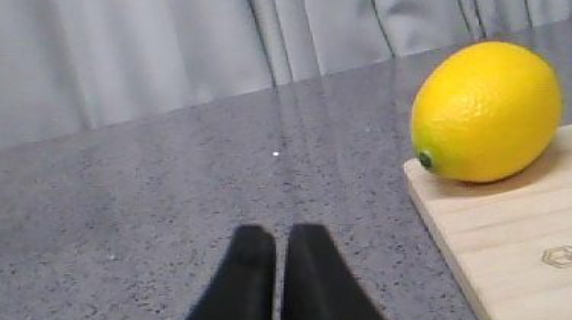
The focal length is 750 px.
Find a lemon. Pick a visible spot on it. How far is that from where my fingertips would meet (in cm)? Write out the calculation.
Where the fingertips would meet: pixel (279, 277), depth ≈ 11.6 cm
Lemon: pixel (488, 105), depth ≈ 36.3 cm
Ahead = object depth - fingertip depth = 36.3 - 11.6 = 24.7 cm
Right of the fingertips ≈ 10.0 cm
Down from the fingertips ≈ -1.3 cm
Total distance = √(ahead² + right² + down²) = √(24.7² + 10.0² + (-1.3)²) = 26.7 cm
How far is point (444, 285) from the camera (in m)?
0.332
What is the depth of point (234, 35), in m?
0.745
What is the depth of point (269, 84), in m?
0.764
